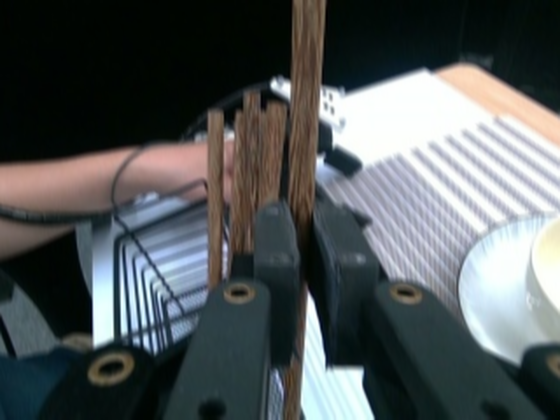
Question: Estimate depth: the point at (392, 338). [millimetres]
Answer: 62

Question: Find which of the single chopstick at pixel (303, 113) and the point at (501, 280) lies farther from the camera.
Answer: point at (501, 280)

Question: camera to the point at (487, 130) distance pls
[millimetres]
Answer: 459

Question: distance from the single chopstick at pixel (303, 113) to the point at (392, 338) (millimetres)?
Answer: 54

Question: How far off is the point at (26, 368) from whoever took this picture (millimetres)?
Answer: 323

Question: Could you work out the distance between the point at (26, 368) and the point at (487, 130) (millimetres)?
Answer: 540

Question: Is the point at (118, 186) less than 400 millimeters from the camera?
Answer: yes

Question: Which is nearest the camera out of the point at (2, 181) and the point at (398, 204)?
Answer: point at (2, 181)

